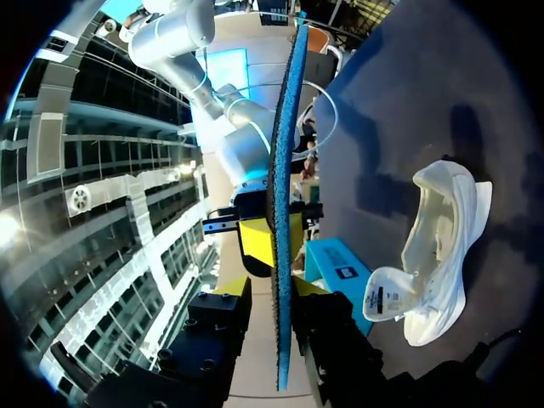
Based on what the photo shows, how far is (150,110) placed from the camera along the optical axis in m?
4.313

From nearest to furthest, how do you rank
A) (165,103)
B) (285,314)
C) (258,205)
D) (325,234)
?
(285,314), (258,205), (325,234), (165,103)

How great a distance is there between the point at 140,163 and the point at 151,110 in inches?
74.01

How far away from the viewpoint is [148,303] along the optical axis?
399.2 cm

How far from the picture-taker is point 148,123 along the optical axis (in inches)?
164.87

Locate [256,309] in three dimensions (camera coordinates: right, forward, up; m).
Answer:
(-0.179, 1.999, -1.274)

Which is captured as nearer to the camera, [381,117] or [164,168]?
[381,117]

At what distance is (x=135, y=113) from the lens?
370.0 cm

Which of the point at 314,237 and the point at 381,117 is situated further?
the point at 314,237

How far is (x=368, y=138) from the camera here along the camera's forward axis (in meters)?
0.406

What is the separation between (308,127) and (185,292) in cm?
652.7

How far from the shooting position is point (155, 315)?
3.909 meters

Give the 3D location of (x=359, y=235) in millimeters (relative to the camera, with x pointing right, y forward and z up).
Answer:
(278, 513, -84)

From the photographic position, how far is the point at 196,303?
0.248 feet

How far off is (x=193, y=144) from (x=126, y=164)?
3.374 meters

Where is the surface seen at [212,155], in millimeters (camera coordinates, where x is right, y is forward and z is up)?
(-750, 2158, 670)

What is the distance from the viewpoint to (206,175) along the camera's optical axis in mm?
2264

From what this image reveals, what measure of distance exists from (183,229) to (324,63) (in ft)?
20.481

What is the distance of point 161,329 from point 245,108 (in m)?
6.145

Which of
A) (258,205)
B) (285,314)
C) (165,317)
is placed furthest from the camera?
(165,317)

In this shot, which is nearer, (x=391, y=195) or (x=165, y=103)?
(x=391, y=195)

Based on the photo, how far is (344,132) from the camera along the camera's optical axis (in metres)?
0.551

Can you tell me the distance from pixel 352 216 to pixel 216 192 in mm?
2091
